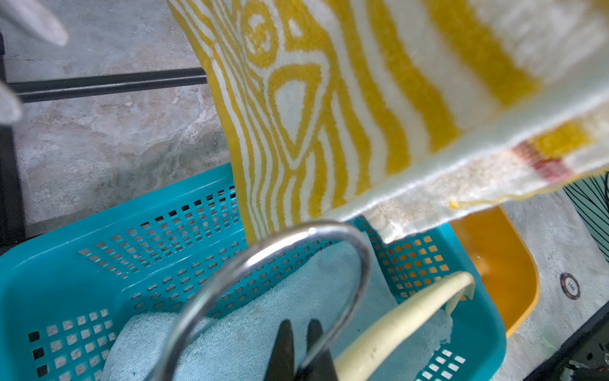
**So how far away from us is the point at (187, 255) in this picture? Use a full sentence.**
Looking through the camera, the point at (187, 255) is about 27.6 cm away.

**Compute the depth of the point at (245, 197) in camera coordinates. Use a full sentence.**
Looking through the camera, the point at (245, 197) is about 19.3 cm away.

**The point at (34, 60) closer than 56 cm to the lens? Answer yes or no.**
yes

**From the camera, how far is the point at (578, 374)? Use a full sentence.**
The point at (578, 374) is at a depth of 35.9 cm.

